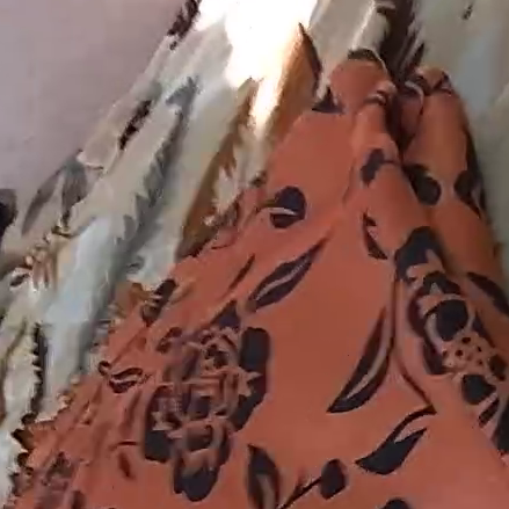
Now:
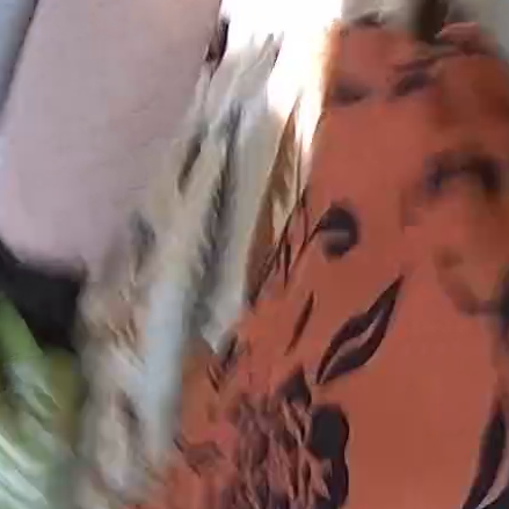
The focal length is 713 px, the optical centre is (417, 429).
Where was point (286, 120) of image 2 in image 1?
[242, 103]
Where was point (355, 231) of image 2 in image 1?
[302, 208]
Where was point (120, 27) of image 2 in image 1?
out of view
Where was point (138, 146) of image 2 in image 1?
[90, 95]
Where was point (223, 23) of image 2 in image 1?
out of view
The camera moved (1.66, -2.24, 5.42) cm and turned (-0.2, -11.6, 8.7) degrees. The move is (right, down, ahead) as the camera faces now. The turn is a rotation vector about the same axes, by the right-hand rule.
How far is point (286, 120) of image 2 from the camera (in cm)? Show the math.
In image 1: (242, 103)
Lens distortion: too large to triangulate
Depth: about 35.8 cm
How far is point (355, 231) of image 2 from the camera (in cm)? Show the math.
In image 1: (302, 208)
Lens distortion: too large to triangulate
Depth: about 18.9 cm
